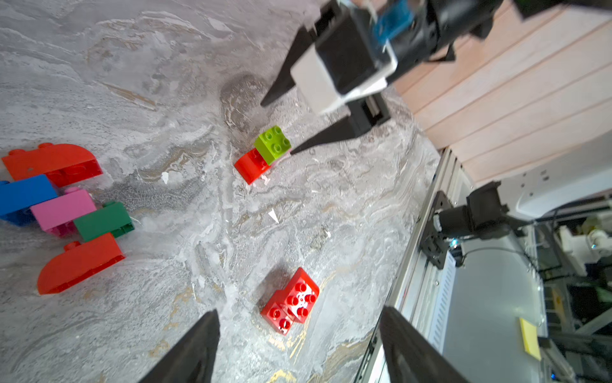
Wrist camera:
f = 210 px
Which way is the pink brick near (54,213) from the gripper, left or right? Left
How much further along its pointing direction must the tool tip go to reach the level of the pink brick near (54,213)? 74 mm
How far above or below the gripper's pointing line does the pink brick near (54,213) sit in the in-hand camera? 6 mm up
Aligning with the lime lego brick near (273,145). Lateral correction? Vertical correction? 32 mm to the left, 24 mm up
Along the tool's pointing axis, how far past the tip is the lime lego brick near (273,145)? 183 mm
